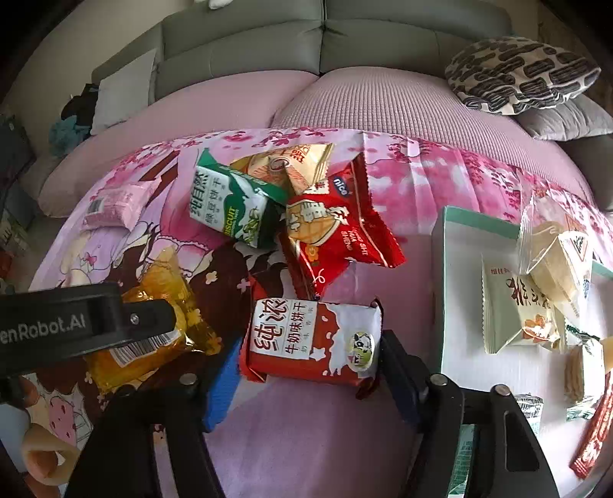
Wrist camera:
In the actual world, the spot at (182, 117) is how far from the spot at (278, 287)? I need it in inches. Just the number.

20.3

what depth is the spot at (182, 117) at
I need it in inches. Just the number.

15.6

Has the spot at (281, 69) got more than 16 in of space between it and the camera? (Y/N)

Y

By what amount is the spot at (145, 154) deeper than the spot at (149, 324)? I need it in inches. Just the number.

7.6

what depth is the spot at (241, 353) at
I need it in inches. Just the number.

4.1

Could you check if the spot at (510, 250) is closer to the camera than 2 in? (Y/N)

N

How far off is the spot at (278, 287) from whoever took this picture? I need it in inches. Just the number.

5.9

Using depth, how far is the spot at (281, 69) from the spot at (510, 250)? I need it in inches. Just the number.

34.4

